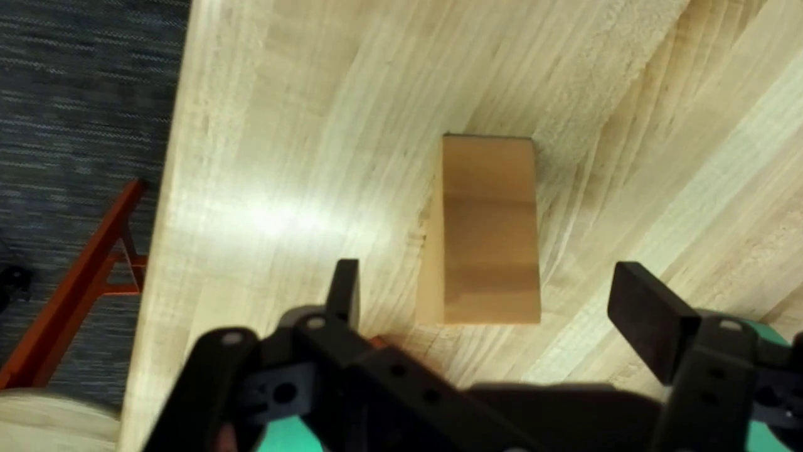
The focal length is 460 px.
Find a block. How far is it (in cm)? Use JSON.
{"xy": [478, 275], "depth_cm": 17.3}
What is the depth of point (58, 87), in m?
1.03
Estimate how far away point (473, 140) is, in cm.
18.3
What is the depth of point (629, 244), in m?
0.22
